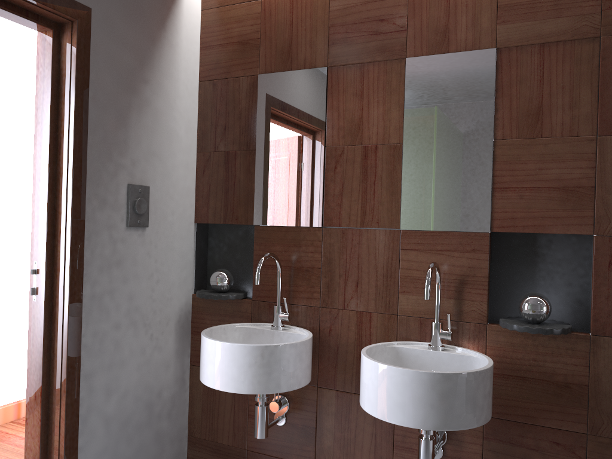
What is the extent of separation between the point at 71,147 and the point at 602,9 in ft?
5.86

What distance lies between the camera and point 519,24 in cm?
180

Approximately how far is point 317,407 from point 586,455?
95 cm

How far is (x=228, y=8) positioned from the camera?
231 centimetres

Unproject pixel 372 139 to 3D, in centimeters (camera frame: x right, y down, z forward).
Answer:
(25, -34, 202)

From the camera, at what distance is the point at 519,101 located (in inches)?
70.7

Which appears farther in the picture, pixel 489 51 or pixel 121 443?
pixel 121 443

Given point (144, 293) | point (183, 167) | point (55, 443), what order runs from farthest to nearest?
point (183, 167), point (144, 293), point (55, 443)

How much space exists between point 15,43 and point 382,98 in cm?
253

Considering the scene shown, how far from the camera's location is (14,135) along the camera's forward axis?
3.28 m

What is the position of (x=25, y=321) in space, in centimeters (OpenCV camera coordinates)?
(-179, 59, 339)

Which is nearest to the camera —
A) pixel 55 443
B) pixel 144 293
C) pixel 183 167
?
pixel 55 443

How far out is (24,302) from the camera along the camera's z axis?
3.38 meters

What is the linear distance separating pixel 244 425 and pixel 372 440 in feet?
1.87

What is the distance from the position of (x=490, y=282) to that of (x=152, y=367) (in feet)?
4.50

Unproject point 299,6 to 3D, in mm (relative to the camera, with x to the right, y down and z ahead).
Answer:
(-26, -909, 2158)

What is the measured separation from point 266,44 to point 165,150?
0.61 meters

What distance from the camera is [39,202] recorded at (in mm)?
1799

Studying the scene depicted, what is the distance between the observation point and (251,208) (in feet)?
7.37

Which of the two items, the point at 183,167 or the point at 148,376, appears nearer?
the point at 148,376

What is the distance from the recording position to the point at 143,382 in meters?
2.11

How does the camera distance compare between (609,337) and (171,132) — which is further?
(171,132)

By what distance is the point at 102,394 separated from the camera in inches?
75.7
